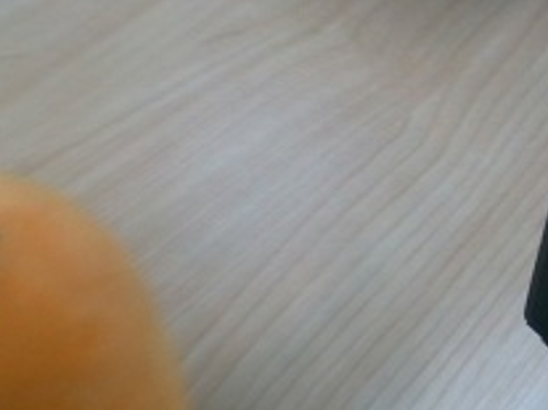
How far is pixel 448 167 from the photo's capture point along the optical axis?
0.811ft

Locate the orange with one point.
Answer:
(30, 374)

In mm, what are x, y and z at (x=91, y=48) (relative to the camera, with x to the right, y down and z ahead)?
(-88, -75, 266)

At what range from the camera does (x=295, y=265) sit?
21.7cm

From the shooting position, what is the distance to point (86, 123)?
242 millimetres

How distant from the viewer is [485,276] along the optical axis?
0.223 metres

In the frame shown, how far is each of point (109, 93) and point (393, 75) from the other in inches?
5.11

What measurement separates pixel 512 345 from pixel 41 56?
231 mm

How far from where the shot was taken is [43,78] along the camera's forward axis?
253mm

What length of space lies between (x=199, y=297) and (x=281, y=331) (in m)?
0.031

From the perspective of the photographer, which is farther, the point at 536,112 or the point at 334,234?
the point at 536,112

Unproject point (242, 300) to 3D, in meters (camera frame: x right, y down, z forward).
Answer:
(-0.012, 0.034, 0.208)

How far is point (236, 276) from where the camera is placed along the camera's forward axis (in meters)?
0.212

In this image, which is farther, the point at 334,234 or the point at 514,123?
the point at 514,123

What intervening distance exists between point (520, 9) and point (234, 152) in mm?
170

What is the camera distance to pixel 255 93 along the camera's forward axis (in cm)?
25.9

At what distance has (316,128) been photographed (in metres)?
0.251

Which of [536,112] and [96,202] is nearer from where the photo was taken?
[96,202]
